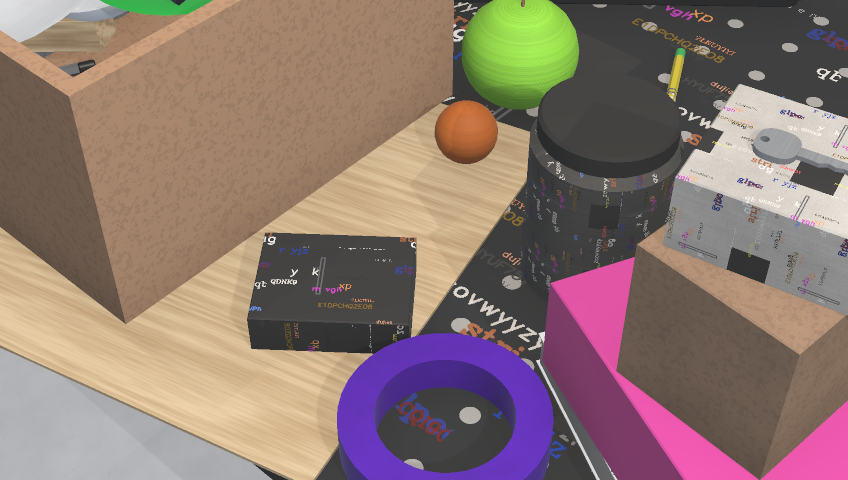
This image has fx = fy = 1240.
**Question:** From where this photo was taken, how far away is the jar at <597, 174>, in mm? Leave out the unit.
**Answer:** 669

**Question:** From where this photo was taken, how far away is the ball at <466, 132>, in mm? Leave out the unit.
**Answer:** 816

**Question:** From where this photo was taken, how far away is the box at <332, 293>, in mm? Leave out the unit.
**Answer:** 722

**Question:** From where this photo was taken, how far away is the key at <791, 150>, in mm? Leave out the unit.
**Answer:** 518

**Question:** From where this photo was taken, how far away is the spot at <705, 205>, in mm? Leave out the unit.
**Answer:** 513

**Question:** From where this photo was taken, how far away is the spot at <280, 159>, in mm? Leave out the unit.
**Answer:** 782

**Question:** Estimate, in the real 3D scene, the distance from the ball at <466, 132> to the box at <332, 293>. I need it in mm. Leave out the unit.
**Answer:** 161

